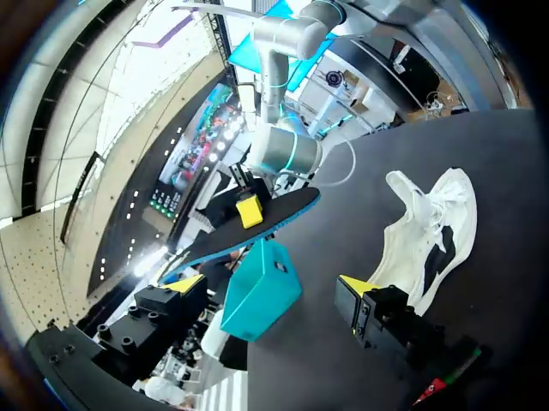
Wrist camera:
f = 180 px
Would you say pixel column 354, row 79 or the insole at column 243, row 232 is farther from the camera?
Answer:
Pixel column 354, row 79.
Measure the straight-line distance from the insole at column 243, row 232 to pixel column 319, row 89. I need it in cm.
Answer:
Looks like 431.6 centimeters.
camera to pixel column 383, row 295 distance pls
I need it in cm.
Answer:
6.4 centimeters, roughly.
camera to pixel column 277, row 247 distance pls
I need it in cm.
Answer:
78.7 centimeters.
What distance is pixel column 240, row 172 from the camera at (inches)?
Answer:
About 10.4 inches from the camera.
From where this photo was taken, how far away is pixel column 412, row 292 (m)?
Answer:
The camera is 0.155 meters from pixel column 412, row 292.
